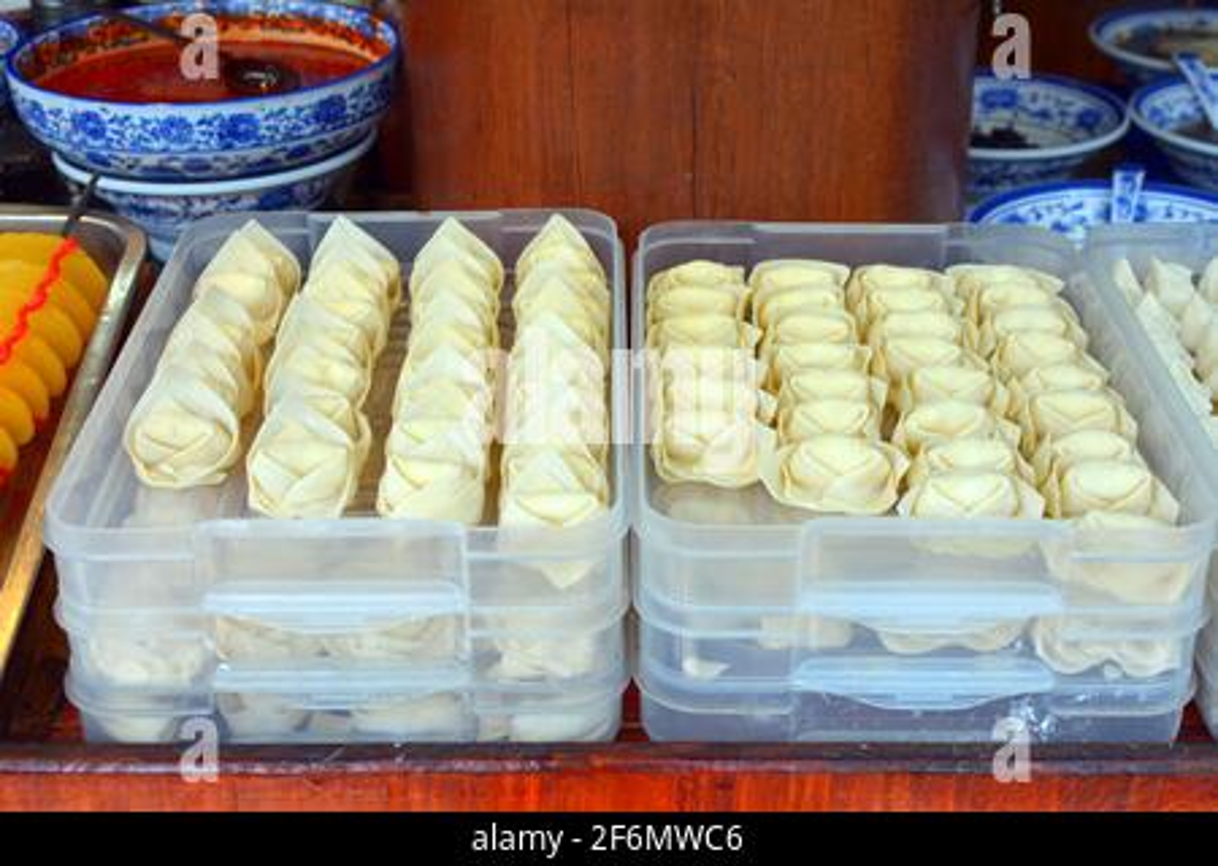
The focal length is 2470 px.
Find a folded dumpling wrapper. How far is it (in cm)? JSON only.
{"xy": [835, 474], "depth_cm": 103.5}
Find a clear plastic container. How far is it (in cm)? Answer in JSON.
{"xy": [318, 553], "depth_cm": 100.3}
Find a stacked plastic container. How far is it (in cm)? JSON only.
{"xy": [334, 580], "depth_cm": 100.3}
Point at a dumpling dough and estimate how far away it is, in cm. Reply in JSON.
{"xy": [1121, 575], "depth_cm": 99.7}
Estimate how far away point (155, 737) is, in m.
1.037
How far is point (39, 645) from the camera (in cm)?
109.1
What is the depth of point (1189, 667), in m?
1.022
